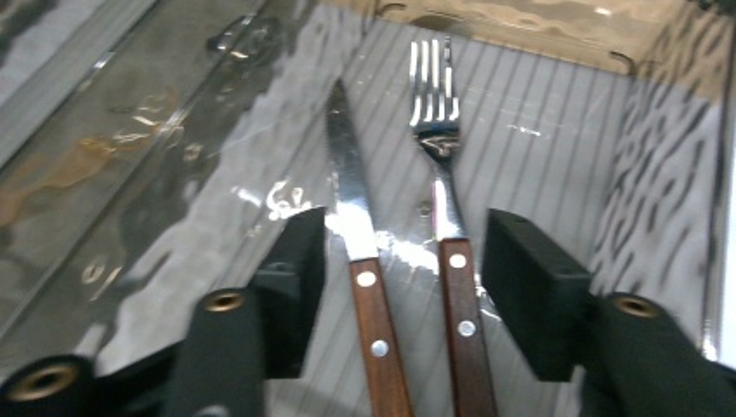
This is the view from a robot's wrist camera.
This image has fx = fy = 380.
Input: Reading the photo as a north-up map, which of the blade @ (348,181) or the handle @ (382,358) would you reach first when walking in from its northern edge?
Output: the blade
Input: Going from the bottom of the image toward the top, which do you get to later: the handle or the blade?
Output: the blade
